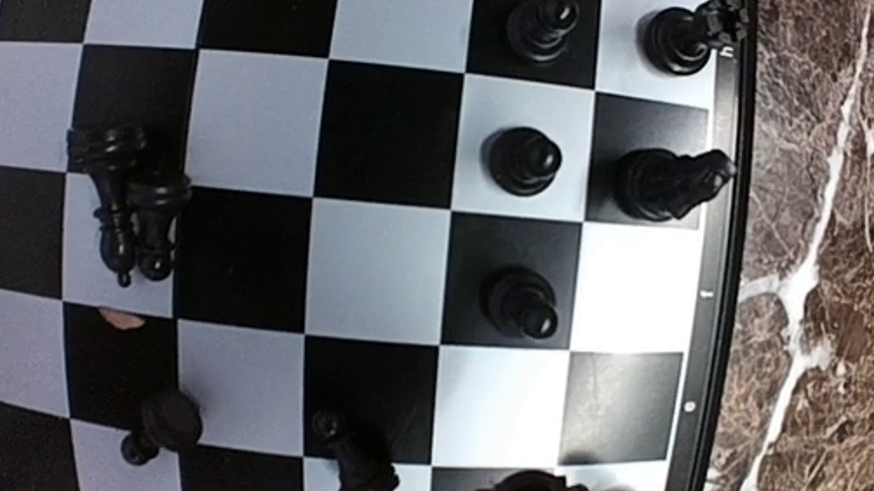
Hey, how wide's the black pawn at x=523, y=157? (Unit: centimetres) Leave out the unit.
1.6

